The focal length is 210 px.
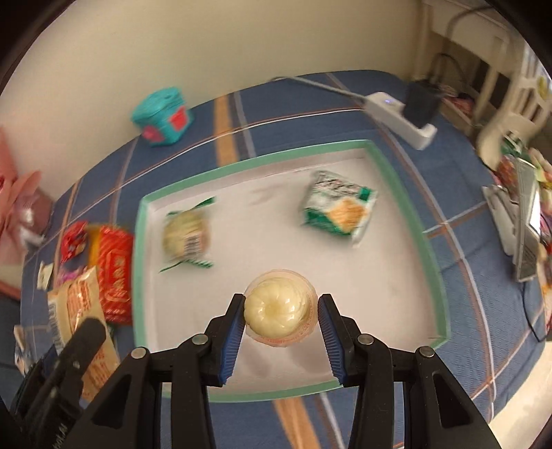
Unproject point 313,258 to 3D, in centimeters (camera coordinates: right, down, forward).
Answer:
(3.2, 1.4, 20.1)

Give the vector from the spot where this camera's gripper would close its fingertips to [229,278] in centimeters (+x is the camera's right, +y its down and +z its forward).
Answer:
(-5.1, -0.2, 7.4)

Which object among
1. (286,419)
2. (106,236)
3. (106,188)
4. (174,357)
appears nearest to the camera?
(174,357)

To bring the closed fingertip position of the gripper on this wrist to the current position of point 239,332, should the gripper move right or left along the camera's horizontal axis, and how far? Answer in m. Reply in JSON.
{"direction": "left", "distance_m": 0.021}

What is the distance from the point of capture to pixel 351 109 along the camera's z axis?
0.918ft

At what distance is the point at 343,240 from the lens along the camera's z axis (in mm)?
203

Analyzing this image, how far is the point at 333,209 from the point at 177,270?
0.571 feet

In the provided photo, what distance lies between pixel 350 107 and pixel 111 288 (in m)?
0.423

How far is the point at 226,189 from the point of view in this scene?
243mm

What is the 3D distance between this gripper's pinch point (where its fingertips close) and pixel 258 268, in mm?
78

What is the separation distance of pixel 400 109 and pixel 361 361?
1.103 ft

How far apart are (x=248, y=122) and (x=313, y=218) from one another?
20.2 centimetres

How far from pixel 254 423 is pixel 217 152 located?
1.080 ft

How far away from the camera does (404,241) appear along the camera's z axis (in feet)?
0.630

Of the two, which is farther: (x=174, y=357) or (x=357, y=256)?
(x=357, y=256)

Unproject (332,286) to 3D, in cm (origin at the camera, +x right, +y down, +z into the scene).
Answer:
(4.9, 4.0, 18.9)

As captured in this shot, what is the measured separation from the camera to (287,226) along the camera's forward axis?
0.216 metres

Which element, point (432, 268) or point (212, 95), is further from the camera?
point (212, 95)

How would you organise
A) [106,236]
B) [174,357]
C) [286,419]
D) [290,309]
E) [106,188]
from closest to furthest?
[174,357] → [290,309] → [286,419] → [106,236] → [106,188]

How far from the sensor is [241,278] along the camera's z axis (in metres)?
0.202

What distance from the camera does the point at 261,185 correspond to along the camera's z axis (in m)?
0.239

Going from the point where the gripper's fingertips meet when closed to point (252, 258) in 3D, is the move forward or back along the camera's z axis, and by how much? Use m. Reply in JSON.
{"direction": "forward", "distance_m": 0.079}

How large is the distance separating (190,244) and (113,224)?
182 mm

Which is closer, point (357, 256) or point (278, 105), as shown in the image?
point (357, 256)

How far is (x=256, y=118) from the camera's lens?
0.942 feet

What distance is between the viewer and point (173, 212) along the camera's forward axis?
0.770 feet

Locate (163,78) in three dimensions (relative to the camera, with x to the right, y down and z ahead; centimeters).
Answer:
(-22.1, -31.4, 26.7)
